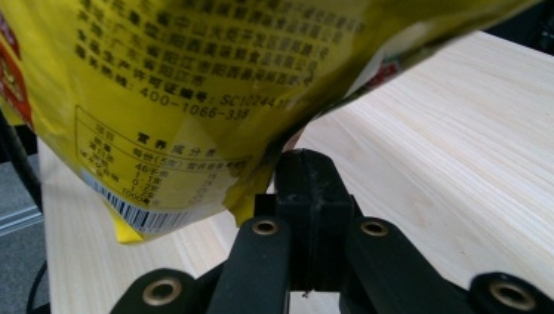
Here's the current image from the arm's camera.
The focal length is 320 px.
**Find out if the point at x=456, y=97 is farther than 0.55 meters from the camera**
No

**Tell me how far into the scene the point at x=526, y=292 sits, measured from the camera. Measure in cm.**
Its depth is about 5.6 centimeters.

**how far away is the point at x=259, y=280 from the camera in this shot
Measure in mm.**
Around 57 millimeters.

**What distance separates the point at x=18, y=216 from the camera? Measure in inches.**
Estimated at 41.1 inches.

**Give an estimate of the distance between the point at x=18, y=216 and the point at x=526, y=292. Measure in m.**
That's roughly 1.355 meters.

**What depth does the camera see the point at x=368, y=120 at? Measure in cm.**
32.5 centimeters.

